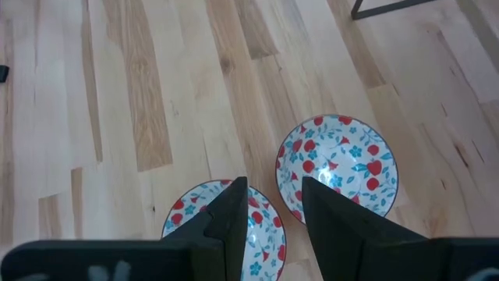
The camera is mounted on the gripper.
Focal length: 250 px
Prompt: Does the top floral bowl @ (x=335, y=151) lie on the left-hand or right-hand side of the gripper? Use a full sentence.
Response: Relative to the end effector, the top floral bowl @ (x=335, y=151) falls on the right.

Prompt: Along the direction of approach, how far does the top floral bowl @ (x=335, y=151) lie ahead of the tips in inches? Use a full sentence.
Response: Along the tool axis, the top floral bowl @ (x=335, y=151) sits beyond the tool tip by 7.1 inches.

Prompt: Does the TCP fall short of the patterned mini bowl @ (x=263, y=260) after 2 inches along its heading?
Response: yes

Prompt: by how far is the patterned mini bowl @ (x=263, y=260) above or below the gripper axis in the wrist cam image
Give it in inches. Use a full sentence.
Response: For the arm to point straight at the patterned mini bowl @ (x=263, y=260), its up/down shift in the gripper's own frame is 5.9 inches down.

